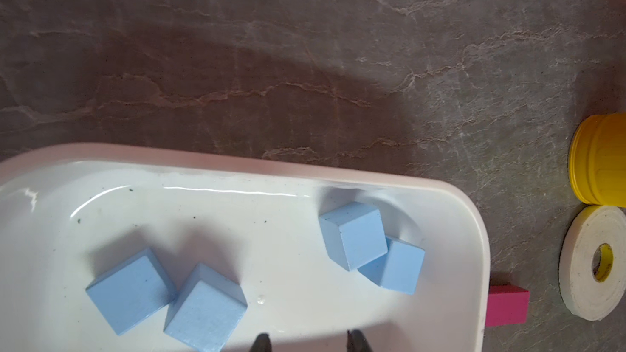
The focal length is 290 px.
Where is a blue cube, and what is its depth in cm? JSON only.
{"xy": [133, 289], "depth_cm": 14.5}
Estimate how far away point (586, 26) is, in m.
0.297
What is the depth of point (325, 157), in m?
0.197
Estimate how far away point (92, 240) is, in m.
0.149
